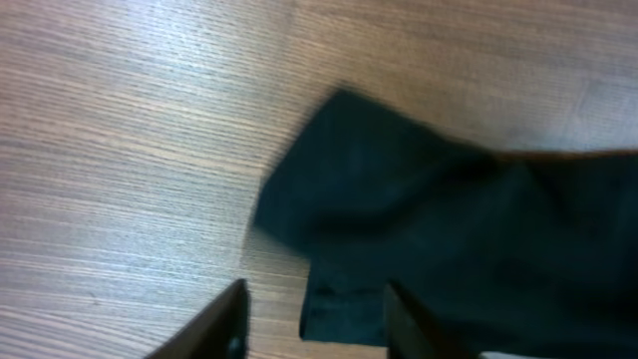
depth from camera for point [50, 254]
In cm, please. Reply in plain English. In camera coordinates, point [50, 254] has a depth of 20.4 centimetres.
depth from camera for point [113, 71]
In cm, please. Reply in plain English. In camera coordinates, point [113, 71] has a depth of 17.2 centimetres.
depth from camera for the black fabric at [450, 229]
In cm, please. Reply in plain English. In camera coordinates, the black fabric at [450, 229] has a depth of 19.3 centimetres.
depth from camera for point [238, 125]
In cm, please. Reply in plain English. In camera coordinates, point [238, 125] has a depth of 18.0 centimetres.
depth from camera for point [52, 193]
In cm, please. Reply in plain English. In camera coordinates, point [52, 193] has a depth of 19.2 centimetres.
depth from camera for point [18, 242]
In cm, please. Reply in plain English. In camera coordinates, point [18, 242] has a depth of 20.1 centimetres.
